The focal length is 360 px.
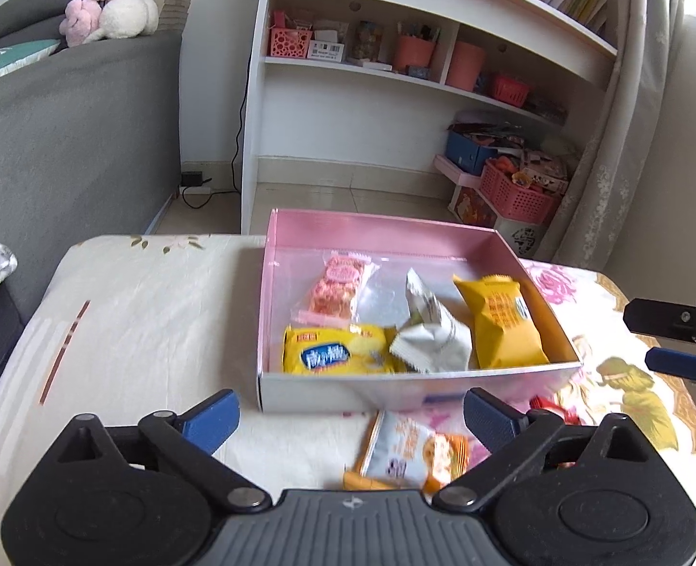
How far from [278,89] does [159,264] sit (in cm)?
88.6

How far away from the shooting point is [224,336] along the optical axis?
27.0 cm

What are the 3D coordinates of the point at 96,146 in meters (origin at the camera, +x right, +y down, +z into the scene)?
(-0.419, -0.236, 0.460)

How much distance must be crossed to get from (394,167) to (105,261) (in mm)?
1084

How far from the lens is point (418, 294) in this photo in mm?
264

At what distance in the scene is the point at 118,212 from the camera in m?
0.60

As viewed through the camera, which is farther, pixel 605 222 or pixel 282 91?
pixel 282 91

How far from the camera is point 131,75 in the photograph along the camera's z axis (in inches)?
20.42

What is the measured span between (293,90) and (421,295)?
978 mm

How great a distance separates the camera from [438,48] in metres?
0.85

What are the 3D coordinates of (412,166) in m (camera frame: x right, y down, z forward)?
(0.234, -0.426, 1.248)

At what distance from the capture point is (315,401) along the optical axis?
22.0 cm

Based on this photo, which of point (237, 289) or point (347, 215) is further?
point (347, 215)

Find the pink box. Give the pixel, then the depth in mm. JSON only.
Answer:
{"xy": [417, 379], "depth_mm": 215}

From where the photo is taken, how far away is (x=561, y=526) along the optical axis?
42 mm

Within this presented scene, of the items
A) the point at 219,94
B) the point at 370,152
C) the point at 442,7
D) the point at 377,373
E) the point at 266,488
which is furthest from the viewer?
the point at 370,152

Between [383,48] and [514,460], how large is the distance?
1.11m

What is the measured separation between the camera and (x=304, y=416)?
0.756 feet
